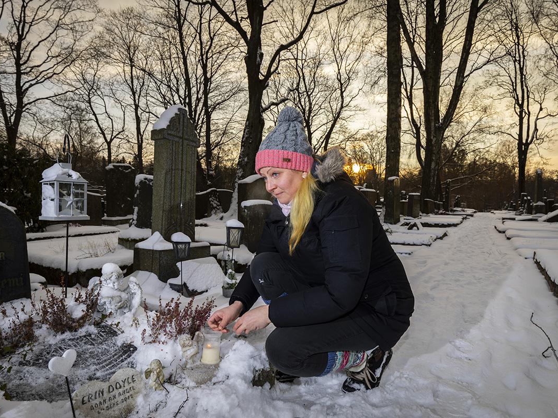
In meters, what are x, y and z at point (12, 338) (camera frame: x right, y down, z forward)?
(-1.99, 0.96, 2.34)

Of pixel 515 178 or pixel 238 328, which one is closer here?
pixel 238 328

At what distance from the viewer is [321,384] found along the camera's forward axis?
2103 mm

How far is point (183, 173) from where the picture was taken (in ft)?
17.8

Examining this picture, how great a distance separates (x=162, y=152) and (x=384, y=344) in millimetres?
4638

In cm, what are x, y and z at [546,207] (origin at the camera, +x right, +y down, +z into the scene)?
(1675, -9, 1914)

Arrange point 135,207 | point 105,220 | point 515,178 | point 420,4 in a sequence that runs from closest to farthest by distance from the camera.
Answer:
1. point 135,207
2. point 105,220
3. point 420,4
4. point 515,178

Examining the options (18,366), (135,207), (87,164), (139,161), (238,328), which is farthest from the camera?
(87,164)

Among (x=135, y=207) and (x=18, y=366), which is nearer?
(x=18, y=366)

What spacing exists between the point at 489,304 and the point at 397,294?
8.03 ft

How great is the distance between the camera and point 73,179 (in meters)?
3.51

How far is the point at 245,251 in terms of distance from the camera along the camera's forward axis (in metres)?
6.12

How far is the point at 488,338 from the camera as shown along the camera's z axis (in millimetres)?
2709

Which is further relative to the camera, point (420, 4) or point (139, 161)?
point (139, 161)

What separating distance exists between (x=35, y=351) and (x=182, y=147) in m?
3.81

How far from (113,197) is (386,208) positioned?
10.2 meters

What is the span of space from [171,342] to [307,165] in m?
1.55

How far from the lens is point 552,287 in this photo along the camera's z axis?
368cm

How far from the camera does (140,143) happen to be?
78.5 feet

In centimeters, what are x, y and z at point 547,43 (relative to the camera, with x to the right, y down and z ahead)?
(1581, -977, 1800)

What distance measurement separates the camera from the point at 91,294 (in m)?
2.78

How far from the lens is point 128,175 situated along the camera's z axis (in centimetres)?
1172

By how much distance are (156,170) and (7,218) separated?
7.49 feet
